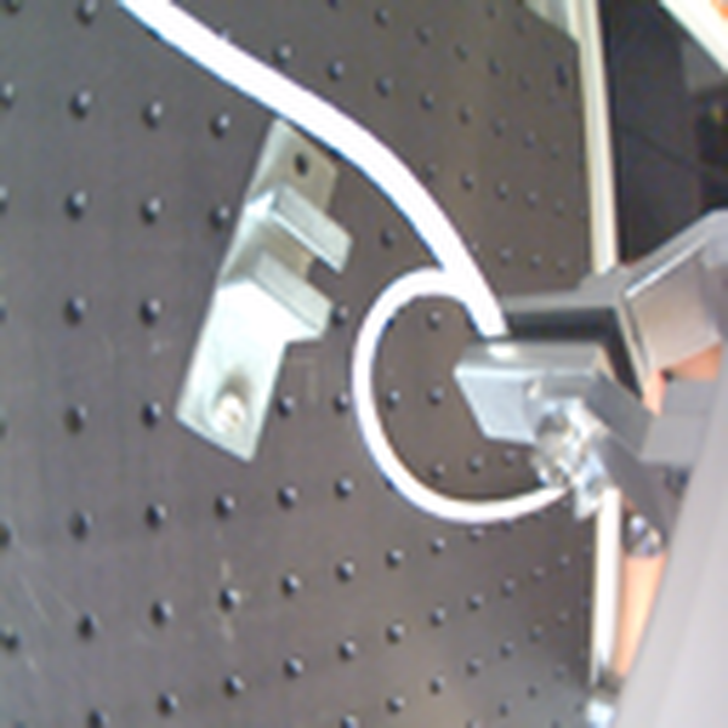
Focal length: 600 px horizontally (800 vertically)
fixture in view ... Yes.
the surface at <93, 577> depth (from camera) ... 17 cm.
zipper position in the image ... Not in view.
